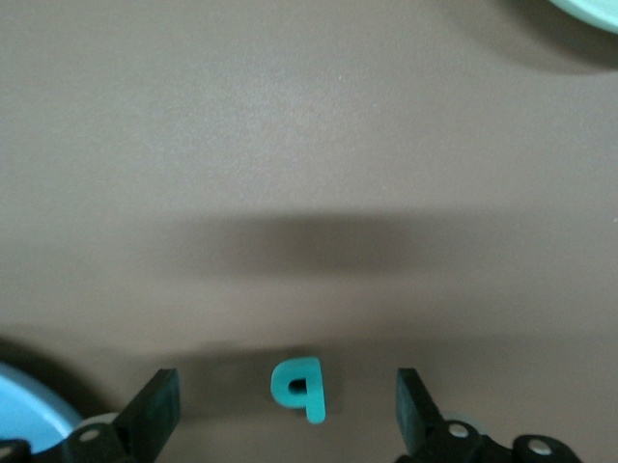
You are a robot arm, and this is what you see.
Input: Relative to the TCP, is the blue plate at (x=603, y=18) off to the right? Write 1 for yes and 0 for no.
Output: 1
